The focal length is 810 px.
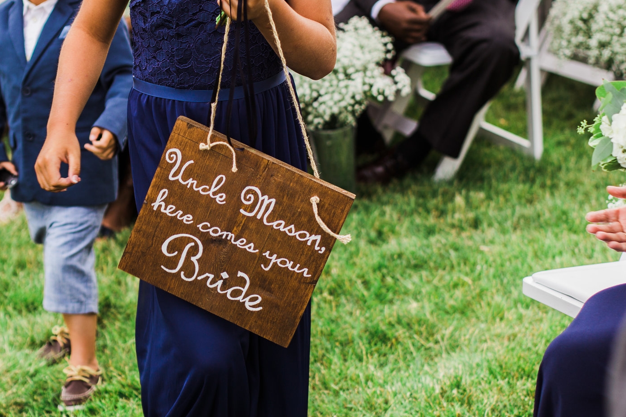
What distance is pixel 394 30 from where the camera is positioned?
4.57 m

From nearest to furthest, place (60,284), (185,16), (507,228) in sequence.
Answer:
1. (185,16)
2. (60,284)
3. (507,228)

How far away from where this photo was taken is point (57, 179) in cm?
206

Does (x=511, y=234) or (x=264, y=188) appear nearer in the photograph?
(x=264, y=188)

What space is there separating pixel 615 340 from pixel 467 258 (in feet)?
6.83

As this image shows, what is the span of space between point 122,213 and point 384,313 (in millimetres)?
1569

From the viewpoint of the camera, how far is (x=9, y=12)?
284 centimetres

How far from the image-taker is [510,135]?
5.02m

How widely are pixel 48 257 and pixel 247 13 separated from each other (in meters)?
1.57

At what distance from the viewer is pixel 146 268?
74.9 inches

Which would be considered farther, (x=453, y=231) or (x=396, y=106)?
(x=396, y=106)

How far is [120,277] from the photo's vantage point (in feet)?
12.1

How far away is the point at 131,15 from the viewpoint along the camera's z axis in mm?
1925

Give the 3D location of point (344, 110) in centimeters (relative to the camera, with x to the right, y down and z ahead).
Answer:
(16, -51, 425)

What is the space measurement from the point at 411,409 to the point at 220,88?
1404 mm

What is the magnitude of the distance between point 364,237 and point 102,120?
1.81 meters

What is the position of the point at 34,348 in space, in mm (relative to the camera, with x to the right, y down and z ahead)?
(-1125, 567, 3188)

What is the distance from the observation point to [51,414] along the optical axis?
109 inches

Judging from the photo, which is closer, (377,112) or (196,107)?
(196,107)

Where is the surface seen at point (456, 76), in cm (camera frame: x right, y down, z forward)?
(78, -72, 457)

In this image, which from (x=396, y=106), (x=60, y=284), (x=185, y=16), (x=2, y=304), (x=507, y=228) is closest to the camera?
(x=185, y=16)

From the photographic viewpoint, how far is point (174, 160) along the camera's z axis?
5.98 ft

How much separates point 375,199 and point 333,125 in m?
0.47
